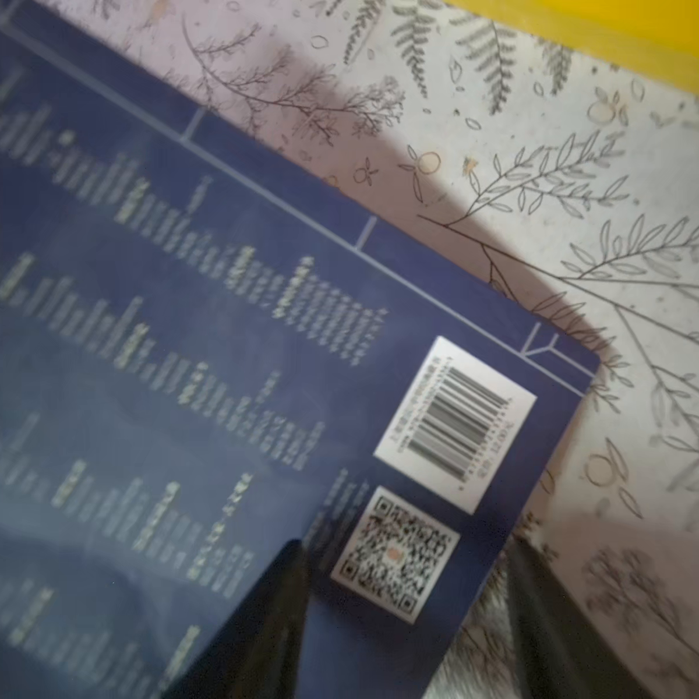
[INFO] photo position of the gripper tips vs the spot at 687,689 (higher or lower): higher
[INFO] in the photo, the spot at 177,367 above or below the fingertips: above
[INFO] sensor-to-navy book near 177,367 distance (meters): 0.095
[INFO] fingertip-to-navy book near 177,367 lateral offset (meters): left: 0.054
